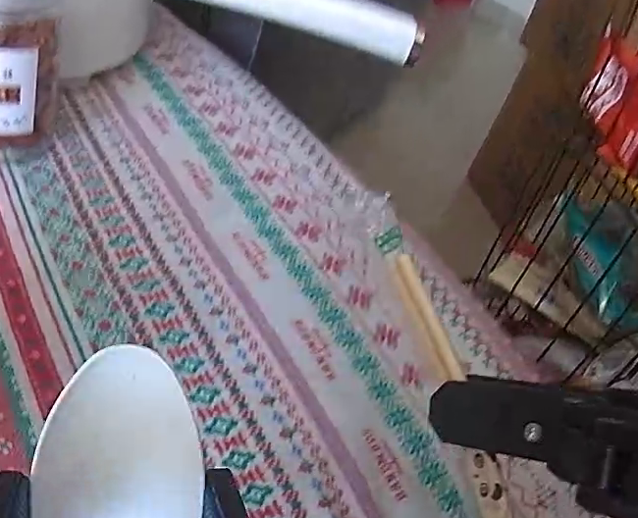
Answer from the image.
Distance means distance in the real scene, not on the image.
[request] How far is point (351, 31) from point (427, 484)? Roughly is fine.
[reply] 332 mm
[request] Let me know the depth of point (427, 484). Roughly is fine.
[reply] 281 mm
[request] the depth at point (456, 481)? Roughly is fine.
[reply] 287 mm
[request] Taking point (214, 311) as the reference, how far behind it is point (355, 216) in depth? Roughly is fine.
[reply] 106 mm
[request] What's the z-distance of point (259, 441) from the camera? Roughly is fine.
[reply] 265 mm
